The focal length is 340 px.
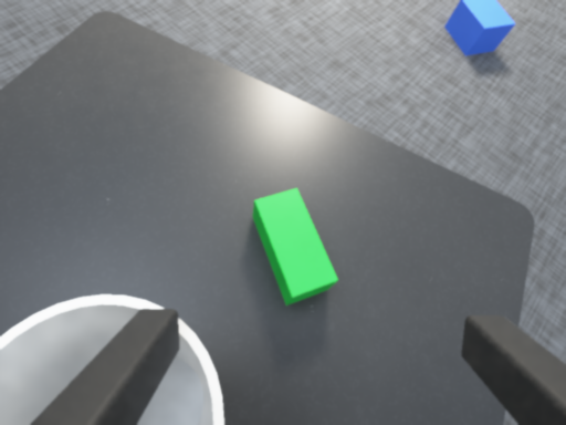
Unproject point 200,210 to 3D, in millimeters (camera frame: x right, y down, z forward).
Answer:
(-61, -1, 255)

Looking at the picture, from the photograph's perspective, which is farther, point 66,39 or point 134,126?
point 66,39

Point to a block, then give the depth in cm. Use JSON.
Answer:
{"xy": [293, 246], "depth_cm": 22.3}

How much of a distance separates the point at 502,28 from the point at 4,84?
0.461 metres

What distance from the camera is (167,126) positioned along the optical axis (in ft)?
0.926

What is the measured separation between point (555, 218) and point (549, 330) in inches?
3.89

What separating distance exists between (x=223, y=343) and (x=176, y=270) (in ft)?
0.191

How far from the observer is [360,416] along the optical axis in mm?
211

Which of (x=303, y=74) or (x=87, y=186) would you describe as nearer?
(x=87, y=186)

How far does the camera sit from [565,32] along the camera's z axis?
0.410m

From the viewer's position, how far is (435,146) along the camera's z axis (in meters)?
0.311

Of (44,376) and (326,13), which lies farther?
(326,13)

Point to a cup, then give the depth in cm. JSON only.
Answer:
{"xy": [76, 340], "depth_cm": 13.4}

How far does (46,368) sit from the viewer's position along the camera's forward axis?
13.0 centimetres

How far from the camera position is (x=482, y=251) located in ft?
0.886

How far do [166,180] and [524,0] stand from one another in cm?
48.6

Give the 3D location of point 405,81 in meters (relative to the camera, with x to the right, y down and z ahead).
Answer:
(0.121, -0.130, 0.341)

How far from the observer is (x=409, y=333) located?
0.775 ft

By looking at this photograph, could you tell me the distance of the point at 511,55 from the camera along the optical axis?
0.379 metres
